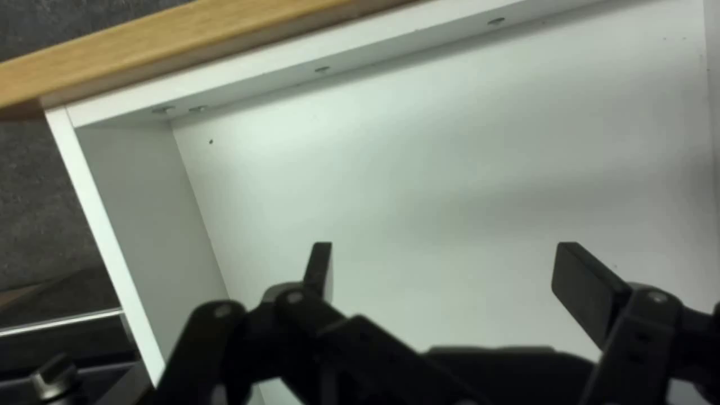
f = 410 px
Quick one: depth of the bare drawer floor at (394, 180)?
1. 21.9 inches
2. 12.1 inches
2
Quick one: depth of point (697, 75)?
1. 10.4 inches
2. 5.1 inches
1
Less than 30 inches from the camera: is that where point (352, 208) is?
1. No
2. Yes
2
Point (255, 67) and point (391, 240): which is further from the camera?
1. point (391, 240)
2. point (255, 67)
1
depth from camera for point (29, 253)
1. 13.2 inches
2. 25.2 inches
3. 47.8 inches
3
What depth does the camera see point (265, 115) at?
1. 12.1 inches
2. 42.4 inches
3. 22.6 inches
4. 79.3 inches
1
